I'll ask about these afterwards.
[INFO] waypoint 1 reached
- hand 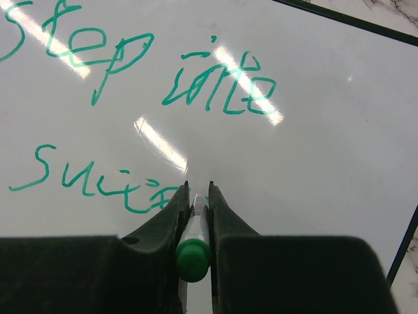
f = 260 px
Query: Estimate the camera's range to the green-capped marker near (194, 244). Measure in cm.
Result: 7.7
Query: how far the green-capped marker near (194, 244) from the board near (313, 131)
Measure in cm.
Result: 14.3
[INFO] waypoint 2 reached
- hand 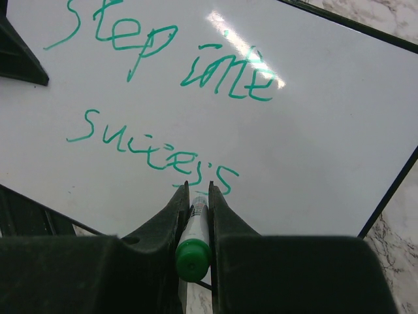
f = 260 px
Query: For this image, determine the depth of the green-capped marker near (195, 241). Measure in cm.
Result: 8.2
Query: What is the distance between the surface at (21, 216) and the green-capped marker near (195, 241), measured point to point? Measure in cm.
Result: 40.9
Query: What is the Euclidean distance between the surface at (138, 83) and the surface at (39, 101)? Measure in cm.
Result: 11.4
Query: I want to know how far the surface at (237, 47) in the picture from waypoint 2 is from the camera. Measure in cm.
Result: 23.9
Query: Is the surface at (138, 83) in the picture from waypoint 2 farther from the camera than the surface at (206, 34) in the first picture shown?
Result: yep
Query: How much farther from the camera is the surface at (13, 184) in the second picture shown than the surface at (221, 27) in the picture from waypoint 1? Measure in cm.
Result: 11.9
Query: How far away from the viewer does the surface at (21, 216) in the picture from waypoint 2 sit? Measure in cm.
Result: 37.7
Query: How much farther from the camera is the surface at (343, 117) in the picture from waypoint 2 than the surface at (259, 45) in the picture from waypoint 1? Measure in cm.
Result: 6.1
